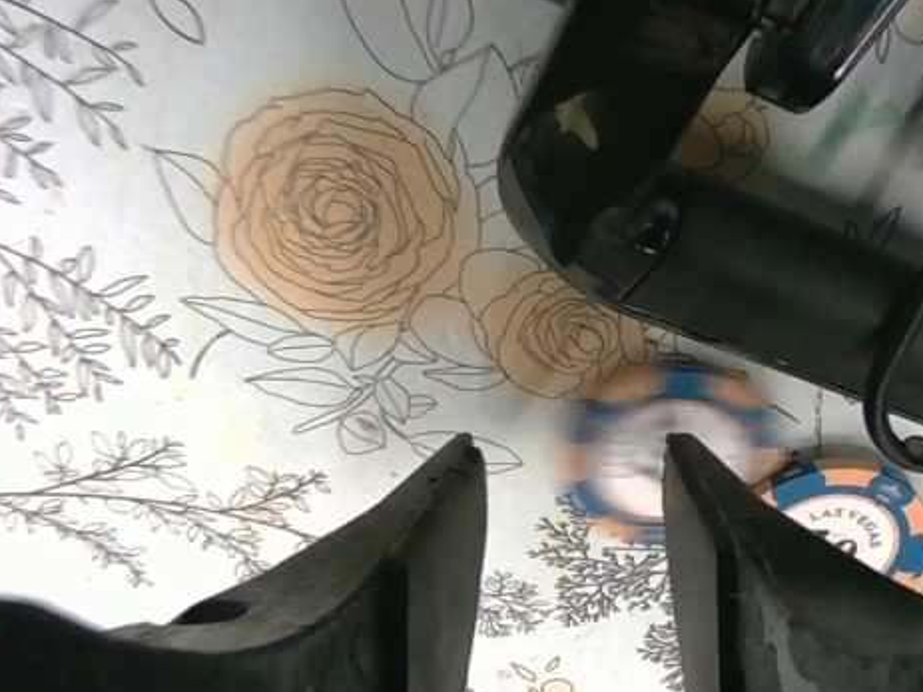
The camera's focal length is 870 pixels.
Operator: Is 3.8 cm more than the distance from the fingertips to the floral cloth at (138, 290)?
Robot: no
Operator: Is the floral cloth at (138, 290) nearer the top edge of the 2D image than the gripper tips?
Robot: yes
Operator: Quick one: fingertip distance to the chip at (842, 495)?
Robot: 53 mm
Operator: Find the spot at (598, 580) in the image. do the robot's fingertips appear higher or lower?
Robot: higher
